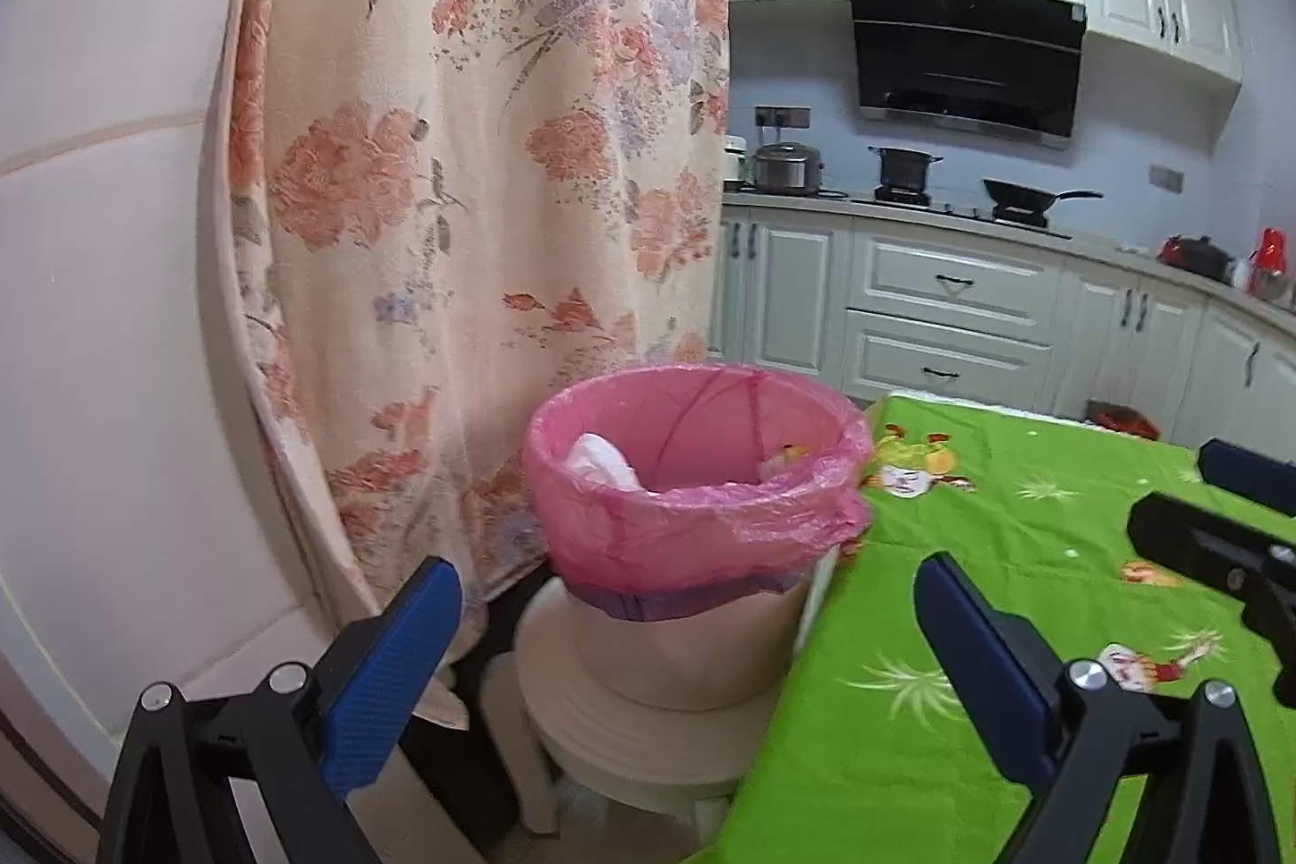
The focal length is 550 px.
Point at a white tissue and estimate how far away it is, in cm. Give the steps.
Pixel: (593, 458)
Edges: (571, 447), (639, 481)
Span in pixels = √((639 − 571)² + (481 − 447)²) = 76 px
True span ≈ 5.8 cm
Depth = focal length × true span / span in pixels = 550 × 5.8 / 76 = 42.0 cm
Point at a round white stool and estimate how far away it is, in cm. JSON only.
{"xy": [648, 757], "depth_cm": 35.7}
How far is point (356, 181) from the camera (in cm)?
26.8
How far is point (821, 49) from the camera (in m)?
1.985
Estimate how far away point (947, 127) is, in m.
1.884
